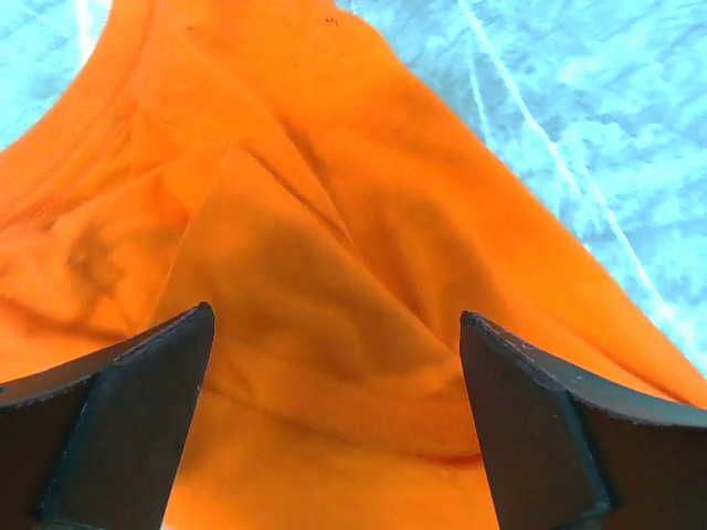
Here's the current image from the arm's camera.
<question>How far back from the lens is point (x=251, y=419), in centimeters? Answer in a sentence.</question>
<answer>From the viewpoint of this photo, point (x=251, y=419) is 16.4 cm away.</answer>
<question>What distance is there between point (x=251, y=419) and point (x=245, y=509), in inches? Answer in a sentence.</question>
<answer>The vector from point (x=251, y=419) to point (x=245, y=509) has a length of 1.3 in.</answer>
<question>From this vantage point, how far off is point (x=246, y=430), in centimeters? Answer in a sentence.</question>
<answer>From the lens, point (x=246, y=430) is about 16.3 cm away.</answer>
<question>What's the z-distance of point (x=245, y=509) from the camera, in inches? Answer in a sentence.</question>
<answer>Seen from the camera, point (x=245, y=509) lies at a depth of 6.3 in.</answer>
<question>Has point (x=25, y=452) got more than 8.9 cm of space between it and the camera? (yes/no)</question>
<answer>No</answer>
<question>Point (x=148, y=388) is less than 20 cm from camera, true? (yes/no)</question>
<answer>Yes</answer>
